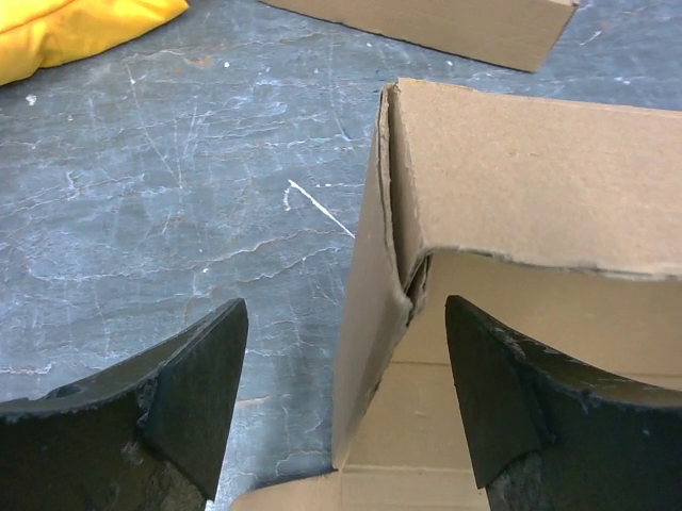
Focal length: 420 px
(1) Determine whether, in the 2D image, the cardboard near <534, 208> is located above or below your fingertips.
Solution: above
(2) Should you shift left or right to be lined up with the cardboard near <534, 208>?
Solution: right
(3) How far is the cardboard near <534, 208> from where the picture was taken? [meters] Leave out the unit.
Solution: 0.098
